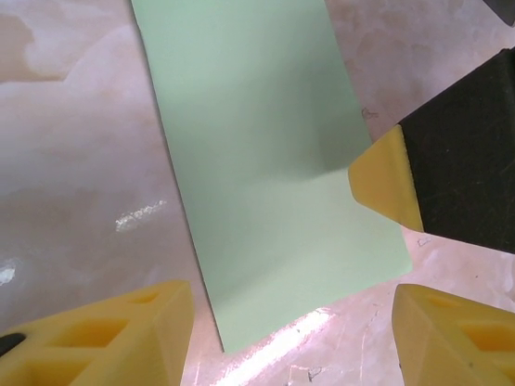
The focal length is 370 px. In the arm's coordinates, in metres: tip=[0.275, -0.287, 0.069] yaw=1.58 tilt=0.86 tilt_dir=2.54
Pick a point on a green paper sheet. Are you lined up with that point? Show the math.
Green paper sheet: at (261, 111)
Where the gripper would land if lowered vertically: (211, 281)
Error right in the image ≈ 0.018 m
Error up in the image ≈ 0.072 m
Image right, in the arm's axes = (cos(yaw), sin(yaw)) = (cos(1.58), sin(1.58)) = (-0.009, 1.000)
Image up, in the arm's axes = (-sin(yaw), cos(yaw)) = (-1.000, -0.009)
Move = error right × image right + error up × image up = 0.018 × (-0.009, 1.000) + 0.072 × (-1.000, -0.009) = (-0.072, 0.017) m
Target = tip + move = (0.275, -0.287) + (-0.072, 0.017) = (0.203, -0.270) m
Length of the move = √((-0.072)² + 0.017²) = 0.074 m
Lined up (within 0.02 m)? 0.074 ≥ 0.02, so no
